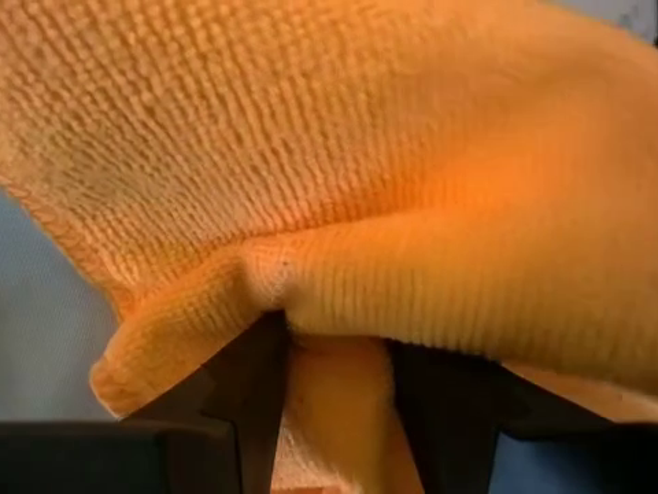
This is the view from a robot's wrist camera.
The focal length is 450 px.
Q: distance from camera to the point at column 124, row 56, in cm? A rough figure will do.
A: 7 centimetres
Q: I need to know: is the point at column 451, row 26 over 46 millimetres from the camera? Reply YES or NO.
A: YES
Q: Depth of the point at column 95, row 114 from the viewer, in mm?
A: 79 millimetres
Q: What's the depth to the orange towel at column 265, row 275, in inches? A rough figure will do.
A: 4 inches
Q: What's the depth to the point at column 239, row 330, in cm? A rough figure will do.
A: 10 centimetres
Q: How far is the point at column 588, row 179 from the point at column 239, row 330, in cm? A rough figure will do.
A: 7 centimetres
